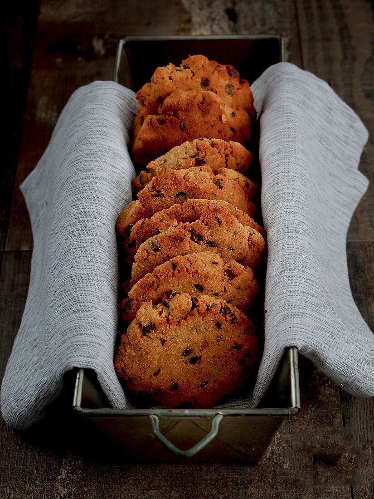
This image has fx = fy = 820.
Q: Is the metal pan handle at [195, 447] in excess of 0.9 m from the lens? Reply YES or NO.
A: NO.
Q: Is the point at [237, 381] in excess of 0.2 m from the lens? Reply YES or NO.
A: YES.
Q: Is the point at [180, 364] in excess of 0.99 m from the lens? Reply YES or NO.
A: NO.
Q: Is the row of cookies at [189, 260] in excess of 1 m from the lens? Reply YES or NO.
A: NO.
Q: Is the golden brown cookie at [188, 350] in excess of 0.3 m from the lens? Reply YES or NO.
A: YES.
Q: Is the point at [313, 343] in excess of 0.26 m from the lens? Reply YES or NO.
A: YES.
